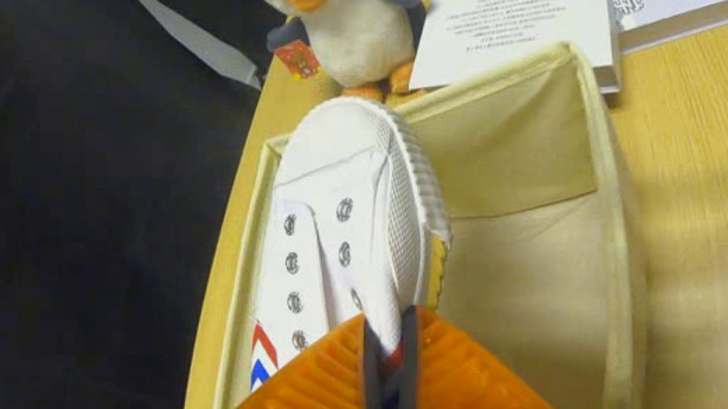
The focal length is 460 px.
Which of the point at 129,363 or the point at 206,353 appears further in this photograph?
the point at 129,363

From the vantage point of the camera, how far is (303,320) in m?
0.16

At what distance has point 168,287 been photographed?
0.91 metres

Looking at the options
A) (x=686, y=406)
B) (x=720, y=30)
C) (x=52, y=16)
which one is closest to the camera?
(x=686, y=406)

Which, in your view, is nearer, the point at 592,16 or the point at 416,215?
the point at 416,215

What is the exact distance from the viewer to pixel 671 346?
0.24m

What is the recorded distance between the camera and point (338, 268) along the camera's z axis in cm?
15.2

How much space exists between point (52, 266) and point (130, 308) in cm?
18.9

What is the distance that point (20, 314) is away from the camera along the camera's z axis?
661 mm

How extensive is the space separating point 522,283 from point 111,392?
836 millimetres

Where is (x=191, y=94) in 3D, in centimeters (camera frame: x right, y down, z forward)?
(-38.4, -26.4, 93.2)

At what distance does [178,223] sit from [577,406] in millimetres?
864

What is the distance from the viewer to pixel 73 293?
75.3 cm

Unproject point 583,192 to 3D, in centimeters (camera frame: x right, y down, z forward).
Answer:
(15.1, -0.5, 29.3)

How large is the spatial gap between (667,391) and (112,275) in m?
0.91

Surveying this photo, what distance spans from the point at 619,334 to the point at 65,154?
0.92m

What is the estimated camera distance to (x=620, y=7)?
0.30m

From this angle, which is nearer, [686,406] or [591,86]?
[591,86]

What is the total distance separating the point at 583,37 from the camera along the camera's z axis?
0.28 metres

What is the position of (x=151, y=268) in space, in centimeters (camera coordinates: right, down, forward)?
(-44.0, 16.5, 88.4)

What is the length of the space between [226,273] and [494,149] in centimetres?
46.3

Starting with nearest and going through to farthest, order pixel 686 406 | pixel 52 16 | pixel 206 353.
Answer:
pixel 686 406, pixel 206 353, pixel 52 16

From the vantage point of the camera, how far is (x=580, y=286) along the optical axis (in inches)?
11.27
